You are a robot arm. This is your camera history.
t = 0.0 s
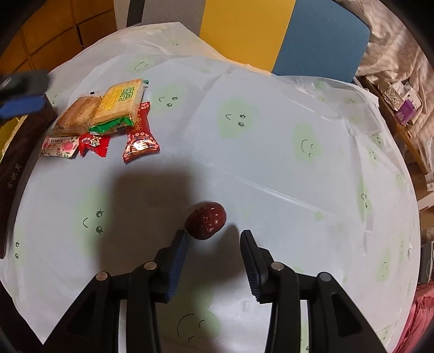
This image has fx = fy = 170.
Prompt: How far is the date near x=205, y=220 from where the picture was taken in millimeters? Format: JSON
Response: {"answer_mm": 122}

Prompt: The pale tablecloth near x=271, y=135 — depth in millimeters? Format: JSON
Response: {"answer_mm": 184}

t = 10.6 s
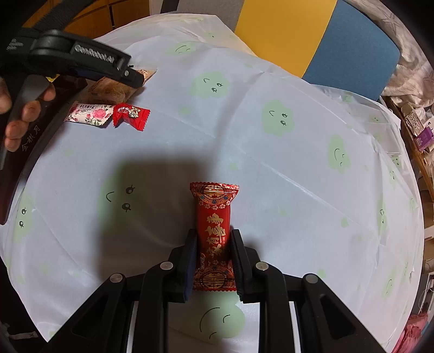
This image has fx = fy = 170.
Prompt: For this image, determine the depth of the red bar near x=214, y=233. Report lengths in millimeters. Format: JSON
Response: {"answer_mm": 108}

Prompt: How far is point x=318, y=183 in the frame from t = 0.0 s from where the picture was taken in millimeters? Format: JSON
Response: {"answer_mm": 166}

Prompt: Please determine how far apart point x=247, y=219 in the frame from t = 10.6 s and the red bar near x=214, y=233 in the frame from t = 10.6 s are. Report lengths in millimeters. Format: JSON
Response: {"answer_mm": 35}

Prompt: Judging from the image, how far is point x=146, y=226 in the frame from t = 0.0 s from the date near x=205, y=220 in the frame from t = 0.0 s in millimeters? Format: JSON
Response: {"answer_mm": 52}

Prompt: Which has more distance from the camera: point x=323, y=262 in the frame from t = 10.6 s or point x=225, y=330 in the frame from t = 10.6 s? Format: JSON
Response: {"answer": "point x=323, y=262 in the frame from t = 10.6 s"}

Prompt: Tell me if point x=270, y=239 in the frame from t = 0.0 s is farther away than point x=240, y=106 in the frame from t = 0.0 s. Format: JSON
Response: {"answer": false}

